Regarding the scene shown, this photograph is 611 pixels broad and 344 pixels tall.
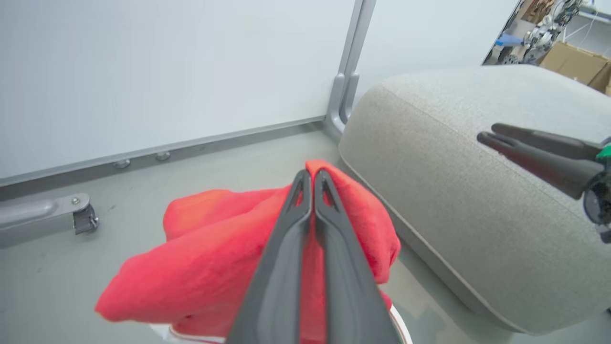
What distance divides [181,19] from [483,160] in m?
0.623

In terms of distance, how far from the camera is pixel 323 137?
90.8 cm

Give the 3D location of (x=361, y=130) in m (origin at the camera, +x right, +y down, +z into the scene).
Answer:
(0.132, -0.080, 0.557)

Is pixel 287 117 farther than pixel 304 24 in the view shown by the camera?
Yes

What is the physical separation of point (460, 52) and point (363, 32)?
2.181 ft

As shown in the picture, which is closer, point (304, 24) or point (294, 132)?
point (304, 24)

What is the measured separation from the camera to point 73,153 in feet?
1.650

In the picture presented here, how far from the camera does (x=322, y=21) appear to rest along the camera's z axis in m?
0.628

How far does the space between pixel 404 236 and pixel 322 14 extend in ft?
1.986

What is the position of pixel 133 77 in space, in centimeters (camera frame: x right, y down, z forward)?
(-36.5, -18.4, 47.9)

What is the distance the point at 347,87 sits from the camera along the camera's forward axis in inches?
32.79

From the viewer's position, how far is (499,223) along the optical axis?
362 mm

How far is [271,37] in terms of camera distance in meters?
0.585

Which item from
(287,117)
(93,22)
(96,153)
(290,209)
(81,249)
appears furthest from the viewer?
(287,117)

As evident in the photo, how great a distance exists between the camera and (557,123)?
1.431 feet

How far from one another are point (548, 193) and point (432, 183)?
0.162 m

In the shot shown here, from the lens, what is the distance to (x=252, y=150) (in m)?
0.778

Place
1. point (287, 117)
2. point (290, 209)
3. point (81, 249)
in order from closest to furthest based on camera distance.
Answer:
point (290, 209)
point (81, 249)
point (287, 117)

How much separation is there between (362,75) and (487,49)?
34.70 inches

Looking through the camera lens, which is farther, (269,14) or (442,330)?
(269,14)

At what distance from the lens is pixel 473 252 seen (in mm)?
404

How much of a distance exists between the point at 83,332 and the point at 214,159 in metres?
0.474

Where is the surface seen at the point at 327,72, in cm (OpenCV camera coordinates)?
(6.9, -29.5, 75.1)
